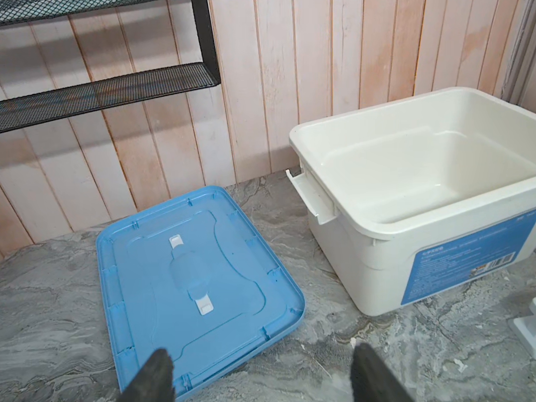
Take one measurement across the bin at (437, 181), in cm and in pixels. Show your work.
True size ≈ 26.4 cm
Edge pixels: (423, 94), (491, 271)
Size in the image = √((491 − 423)² + (271 − 94)²) = 190 px
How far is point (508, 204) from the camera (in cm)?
36.8
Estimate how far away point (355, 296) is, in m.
0.44
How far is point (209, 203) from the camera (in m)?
0.64
